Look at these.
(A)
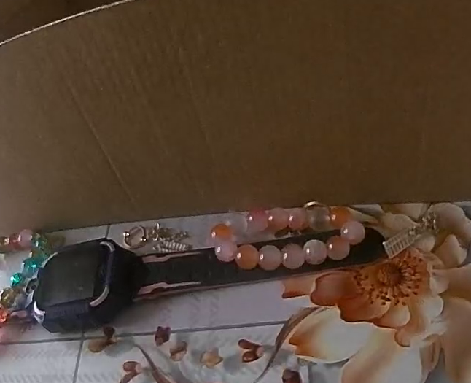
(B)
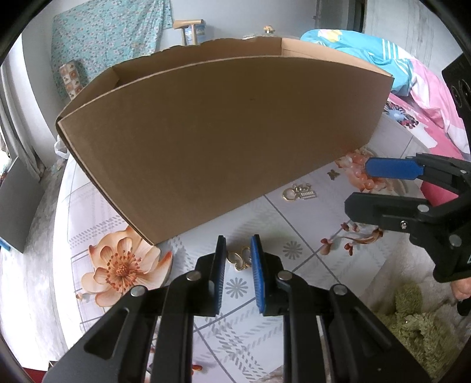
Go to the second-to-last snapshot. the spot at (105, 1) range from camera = 35.6 cm
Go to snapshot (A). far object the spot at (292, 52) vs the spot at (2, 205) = the spot at (2, 205)
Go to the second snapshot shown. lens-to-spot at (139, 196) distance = 8.7 cm
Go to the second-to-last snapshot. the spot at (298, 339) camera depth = 16.0 cm
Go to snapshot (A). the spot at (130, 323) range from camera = 18.3 cm
